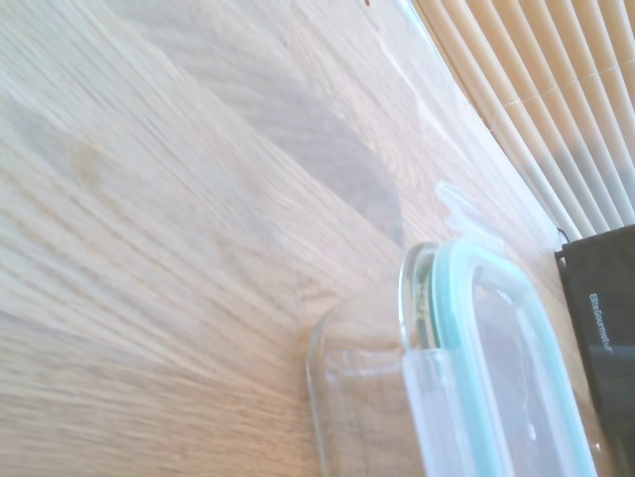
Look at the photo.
Query: State how much farther from the camera the point at <391, 31> is than the point at <311, 333>. In m, please. Roughly is fine. Reply in plain English.
Result: That's about 0.22 m.
Query: At what distance from the camera does the point at <267, 37> appear? In m, please. Roughly is fine. Reply in plain English.
Result: Looks like 0.27 m.
Query: In three-dimensional space, how far apart are the point at <170, 319> and the point at <391, 31>? In m, please. Roughly is fine. Reply in plain English.
Result: ~0.34 m
Query: How far is the point at <528, 222> beyond the point at <170, 319> as seen from the camera? In m, please. Roughly is fine. Reply in plain English.
Result: The point at <528, 222> sits 0.50 m further back.
Query: Tell me the distance between the point at <563, 32> and the point at <311, 333>. In m, please. Roughly is fine. Reply in plain English.
Result: Looks like 0.53 m.
Query: The point at <472, 78> is how far from the point at <528, 222>? In m, please. Roughly is fine. Reply in plain English.
Result: 0.17 m
